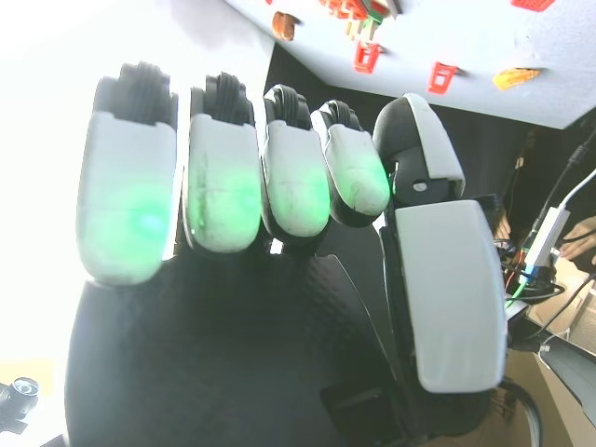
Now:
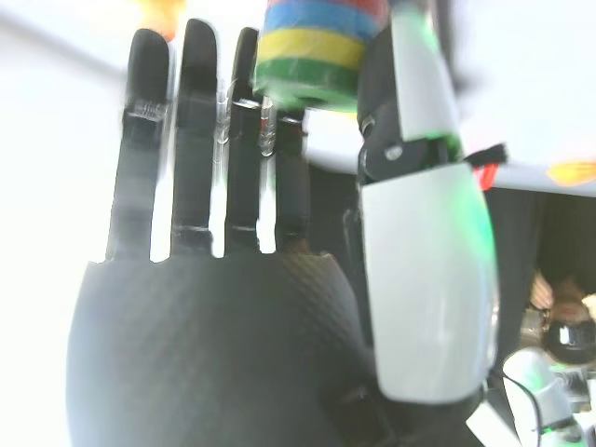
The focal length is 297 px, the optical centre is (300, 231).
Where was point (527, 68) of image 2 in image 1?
out of view
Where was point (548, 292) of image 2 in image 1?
[508, 231]
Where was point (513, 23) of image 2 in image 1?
out of view
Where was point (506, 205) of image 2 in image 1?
[486, 144]
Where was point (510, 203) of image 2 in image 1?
[490, 143]
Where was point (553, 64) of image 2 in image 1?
out of view
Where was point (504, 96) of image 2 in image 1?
out of view
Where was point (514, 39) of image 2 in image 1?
out of view
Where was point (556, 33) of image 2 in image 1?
out of view
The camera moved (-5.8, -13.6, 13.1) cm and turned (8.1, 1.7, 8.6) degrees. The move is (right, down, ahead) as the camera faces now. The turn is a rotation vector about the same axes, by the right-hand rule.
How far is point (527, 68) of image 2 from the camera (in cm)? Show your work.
Same point in image 1: out of view, so can't triangulate
Depth ≈ 15.9 cm
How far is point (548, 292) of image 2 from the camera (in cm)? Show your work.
Same point in image 1: (508, 231)
Lens distortion: too large to triangulate
Depth ≈ 77.9 cm
